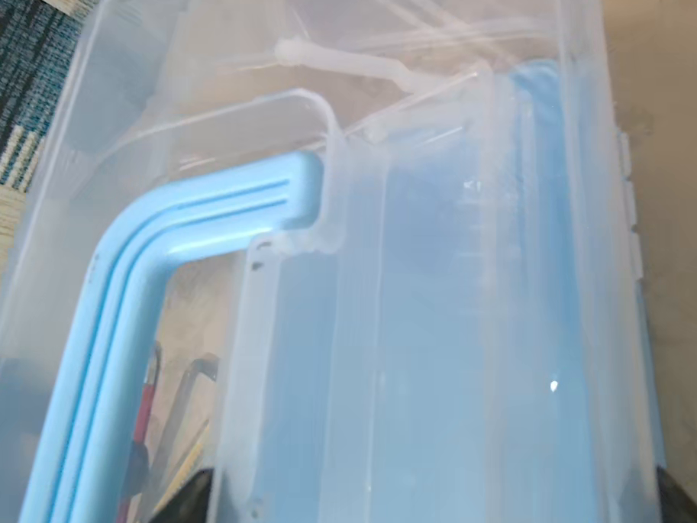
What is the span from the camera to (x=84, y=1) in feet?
2.252

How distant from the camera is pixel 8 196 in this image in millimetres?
695

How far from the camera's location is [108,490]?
0.094 meters

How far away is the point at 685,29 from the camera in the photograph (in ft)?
0.676

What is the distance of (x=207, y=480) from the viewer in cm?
9.7

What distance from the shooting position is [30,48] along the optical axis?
67.0 centimetres

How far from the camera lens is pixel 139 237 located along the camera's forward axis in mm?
124

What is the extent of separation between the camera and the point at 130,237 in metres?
0.124

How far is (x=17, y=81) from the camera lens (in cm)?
67.1
